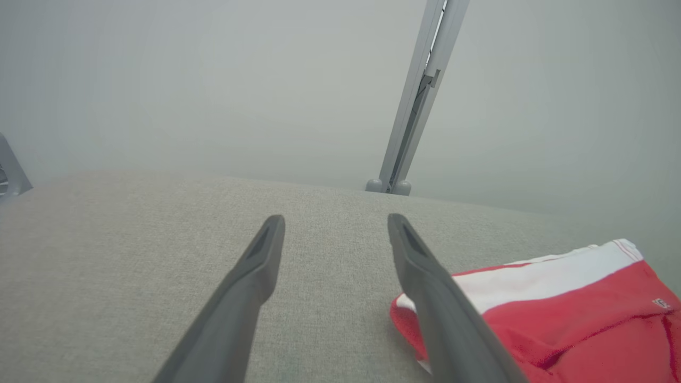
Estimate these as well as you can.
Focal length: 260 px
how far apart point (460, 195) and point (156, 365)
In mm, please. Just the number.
676

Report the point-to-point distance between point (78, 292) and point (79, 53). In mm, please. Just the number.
538

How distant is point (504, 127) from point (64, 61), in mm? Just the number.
910

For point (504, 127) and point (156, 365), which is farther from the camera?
point (504, 127)

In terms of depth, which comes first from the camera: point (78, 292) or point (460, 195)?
point (78, 292)

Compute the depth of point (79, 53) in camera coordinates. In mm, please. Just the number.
465

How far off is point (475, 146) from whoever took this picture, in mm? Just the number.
597

